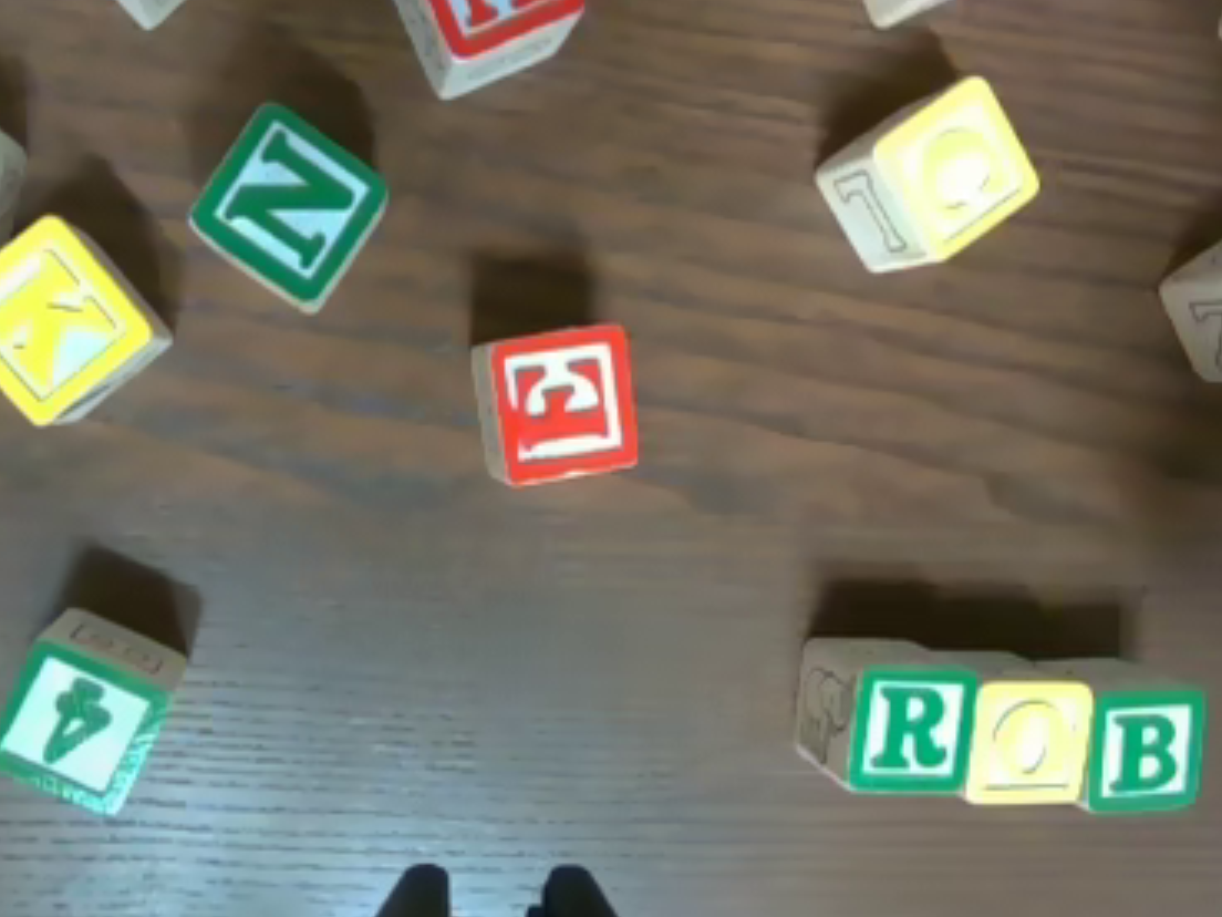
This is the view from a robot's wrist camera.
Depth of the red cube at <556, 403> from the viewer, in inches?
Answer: approximately 8.9 in
